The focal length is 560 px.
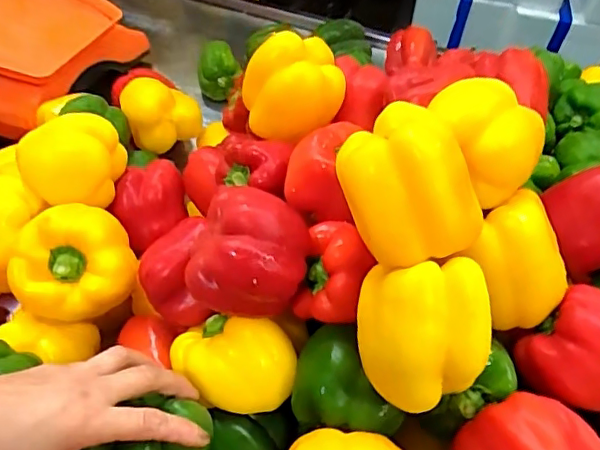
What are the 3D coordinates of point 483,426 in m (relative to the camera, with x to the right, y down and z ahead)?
(0.127, 0.139, 0.387)

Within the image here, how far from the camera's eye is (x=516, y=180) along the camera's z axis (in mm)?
431

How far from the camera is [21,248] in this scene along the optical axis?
1.554ft

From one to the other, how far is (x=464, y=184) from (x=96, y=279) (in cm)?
30.6

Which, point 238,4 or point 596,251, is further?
point 238,4

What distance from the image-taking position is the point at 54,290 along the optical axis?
0.472 m

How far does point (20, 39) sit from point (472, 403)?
2.565 feet

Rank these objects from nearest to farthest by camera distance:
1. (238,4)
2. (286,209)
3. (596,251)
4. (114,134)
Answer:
(286,209)
(596,251)
(114,134)
(238,4)

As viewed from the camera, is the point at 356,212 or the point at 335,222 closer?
the point at 356,212

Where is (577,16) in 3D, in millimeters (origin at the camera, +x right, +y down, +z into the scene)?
(963, -724, 1948)

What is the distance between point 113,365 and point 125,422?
0.047 meters

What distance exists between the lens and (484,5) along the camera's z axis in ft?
6.715

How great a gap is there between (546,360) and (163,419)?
0.283m

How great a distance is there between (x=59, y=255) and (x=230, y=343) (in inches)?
6.54

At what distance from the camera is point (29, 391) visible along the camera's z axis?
350 millimetres

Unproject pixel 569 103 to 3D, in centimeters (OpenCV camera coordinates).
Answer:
(34.4, -15.5, 71.6)

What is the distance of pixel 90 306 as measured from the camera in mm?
478

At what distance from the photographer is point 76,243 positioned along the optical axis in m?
0.472

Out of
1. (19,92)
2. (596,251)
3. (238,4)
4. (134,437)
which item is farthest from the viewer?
(238,4)

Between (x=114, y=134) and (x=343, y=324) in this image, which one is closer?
(x=343, y=324)

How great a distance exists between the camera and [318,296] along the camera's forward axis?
427 millimetres

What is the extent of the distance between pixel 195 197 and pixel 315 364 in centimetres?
25.8

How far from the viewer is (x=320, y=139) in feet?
1.511
